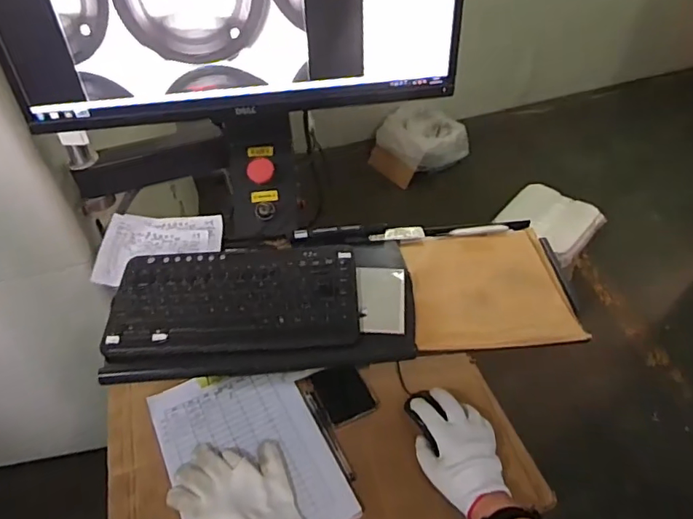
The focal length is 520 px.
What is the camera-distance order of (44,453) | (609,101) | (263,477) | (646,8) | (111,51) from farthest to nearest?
(609,101) → (646,8) → (44,453) → (263,477) → (111,51)

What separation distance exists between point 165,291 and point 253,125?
299 mm

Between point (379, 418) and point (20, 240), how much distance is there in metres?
0.676

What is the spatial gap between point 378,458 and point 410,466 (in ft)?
0.146

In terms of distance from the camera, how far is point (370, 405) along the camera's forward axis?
77.3 centimetres

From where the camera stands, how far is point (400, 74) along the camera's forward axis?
0.672 meters

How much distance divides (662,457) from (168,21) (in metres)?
1.467

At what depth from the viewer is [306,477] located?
27.61 inches

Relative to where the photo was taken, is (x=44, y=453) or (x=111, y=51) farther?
(x=44, y=453)

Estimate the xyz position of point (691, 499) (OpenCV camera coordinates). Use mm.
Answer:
(832, 581, 1291)

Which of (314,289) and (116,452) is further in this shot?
(116,452)

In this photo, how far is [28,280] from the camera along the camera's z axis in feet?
3.099

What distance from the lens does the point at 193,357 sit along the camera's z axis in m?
0.626

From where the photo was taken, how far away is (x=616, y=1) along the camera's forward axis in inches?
82.32

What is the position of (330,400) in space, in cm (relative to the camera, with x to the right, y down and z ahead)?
(-2.4, 20.9, 77.3)

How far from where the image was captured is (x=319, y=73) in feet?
2.158

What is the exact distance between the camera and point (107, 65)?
62.4 cm

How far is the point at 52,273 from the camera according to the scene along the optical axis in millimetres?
931

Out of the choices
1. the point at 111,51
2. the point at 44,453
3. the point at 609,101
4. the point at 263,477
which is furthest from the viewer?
the point at 609,101

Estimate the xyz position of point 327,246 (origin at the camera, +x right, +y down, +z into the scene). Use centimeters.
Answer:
(-2.6, -1.9, 73.1)

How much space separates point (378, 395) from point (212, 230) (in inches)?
13.69

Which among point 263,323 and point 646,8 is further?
point 646,8

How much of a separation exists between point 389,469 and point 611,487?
3.075ft
